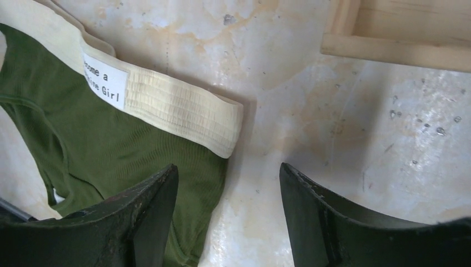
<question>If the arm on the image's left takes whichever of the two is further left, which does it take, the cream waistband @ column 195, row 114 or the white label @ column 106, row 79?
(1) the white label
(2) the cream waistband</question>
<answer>(1) the white label</answer>
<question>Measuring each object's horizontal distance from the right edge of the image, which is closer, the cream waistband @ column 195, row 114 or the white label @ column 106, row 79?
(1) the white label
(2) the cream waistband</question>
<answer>(2) the cream waistband</answer>
